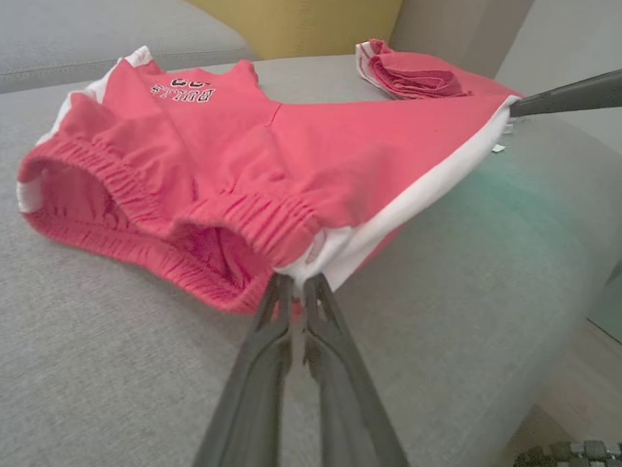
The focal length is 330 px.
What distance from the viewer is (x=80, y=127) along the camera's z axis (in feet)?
0.550

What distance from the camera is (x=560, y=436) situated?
55.3cm

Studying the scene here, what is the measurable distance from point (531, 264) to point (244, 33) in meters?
0.730

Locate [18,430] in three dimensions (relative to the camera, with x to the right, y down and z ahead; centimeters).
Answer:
(-11.7, 7.8, 11.8)

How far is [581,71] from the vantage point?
2.576 ft

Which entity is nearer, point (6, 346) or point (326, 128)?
point (6, 346)

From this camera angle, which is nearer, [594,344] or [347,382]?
[347,382]

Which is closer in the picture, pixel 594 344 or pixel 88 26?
pixel 88 26

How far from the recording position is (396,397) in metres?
0.171

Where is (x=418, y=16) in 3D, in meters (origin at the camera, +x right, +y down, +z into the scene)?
(0.244, -0.494, 0.775)

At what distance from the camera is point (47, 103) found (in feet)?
0.945

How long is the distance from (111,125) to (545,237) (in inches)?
13.75

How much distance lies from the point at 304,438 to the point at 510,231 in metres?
0.244

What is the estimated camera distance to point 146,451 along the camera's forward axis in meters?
0.126

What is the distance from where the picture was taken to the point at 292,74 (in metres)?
0.419

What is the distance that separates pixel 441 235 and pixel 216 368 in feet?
0.616

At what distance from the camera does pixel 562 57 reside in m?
0.807
